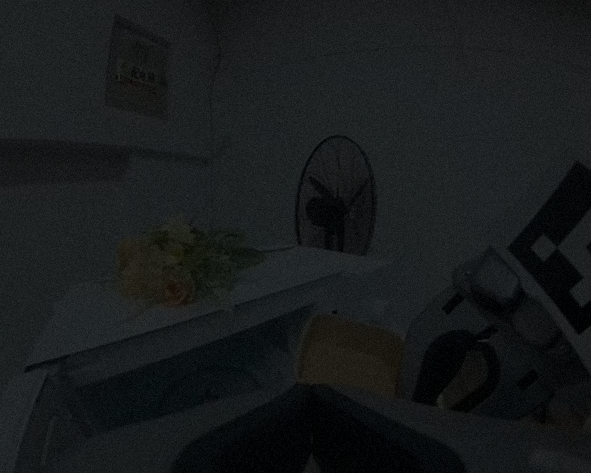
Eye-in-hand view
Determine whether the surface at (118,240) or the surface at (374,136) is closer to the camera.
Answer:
The surface at (118,240)
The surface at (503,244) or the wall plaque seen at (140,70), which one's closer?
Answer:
The surface at (503,244)
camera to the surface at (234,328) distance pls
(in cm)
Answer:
23.9 centimeters
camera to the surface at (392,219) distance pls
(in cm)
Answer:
155.4 centimeters
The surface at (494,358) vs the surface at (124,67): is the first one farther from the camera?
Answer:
Nope
